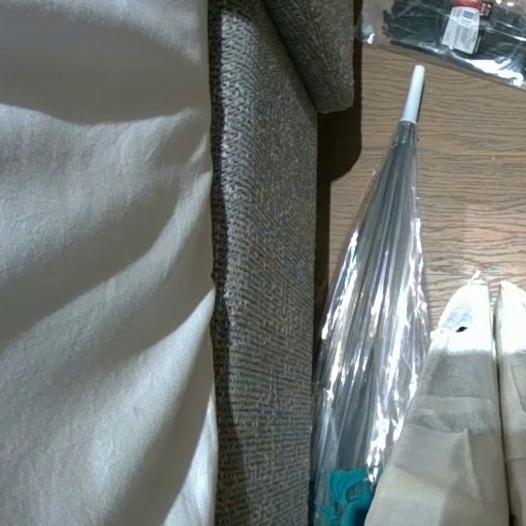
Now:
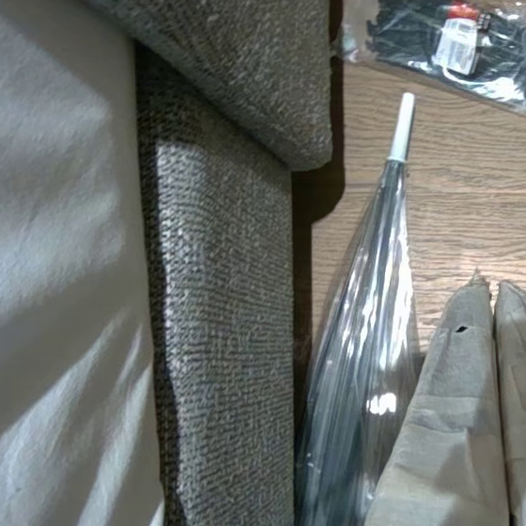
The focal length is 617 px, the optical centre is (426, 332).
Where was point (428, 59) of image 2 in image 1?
[437, 40]
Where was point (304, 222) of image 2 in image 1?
[325, 179]
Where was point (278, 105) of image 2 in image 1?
[316, 15]
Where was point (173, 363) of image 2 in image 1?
[225, 189]
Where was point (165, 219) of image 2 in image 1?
[225, 71]
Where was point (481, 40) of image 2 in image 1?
[483, 25]
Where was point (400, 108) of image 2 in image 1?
[412, 80]
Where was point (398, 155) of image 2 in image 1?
[410, 118]
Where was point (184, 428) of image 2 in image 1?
[232, 246]
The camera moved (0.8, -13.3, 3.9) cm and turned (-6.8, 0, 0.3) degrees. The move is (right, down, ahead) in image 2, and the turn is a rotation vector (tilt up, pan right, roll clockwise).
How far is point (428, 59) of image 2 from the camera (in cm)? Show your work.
Same point in image 1: (437, 40)
Lens distortion: small
Without the rotation = (437, 40) rotated by (6.8, 0, -0.3) degrees = (436, -55)
Disparity in y = -55 - 59 = -114 px
Pixels from centre = -55 - 332 = -387 px
Depth = (focal length × move down - pixels from centre × move ahead) / disparity = (617 × (-13.3) - (-387) × 3.9) / (-114) = (-8206.1 - (-1509.3)) / (-114) = -6696.8 / (-114) = 58.7 cm
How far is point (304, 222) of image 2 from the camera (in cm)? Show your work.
Same point in image 1: (325, 179)
Lens distortion: small
Without the rotation = (325, 179) rotated by (6.8, 0, -0.3) degrees = (320, 99)
Disparity in y = 99 - 222 = -123 px
Pixels from centre = 99 - 332 = -233 px
Depth = (focal length × move down - pixels from centre × move ahead) / disparity = (617 × (-13.3) - (-233) × 3.9) / (-123) = (-8206.1 - (-908.7)) / (-123) = -7297.4 / (-123) = 59.3 cm
